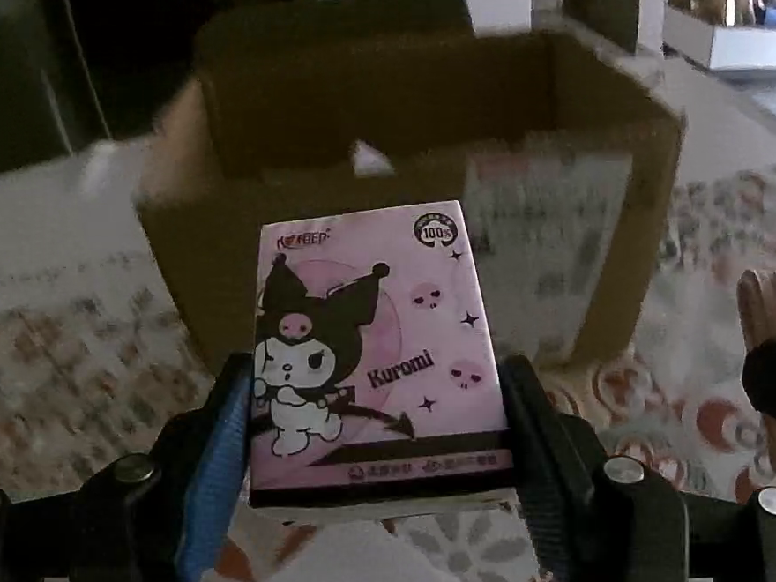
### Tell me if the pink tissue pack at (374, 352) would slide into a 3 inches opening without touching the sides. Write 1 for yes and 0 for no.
1

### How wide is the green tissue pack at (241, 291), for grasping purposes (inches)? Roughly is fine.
no green tissue pack in view

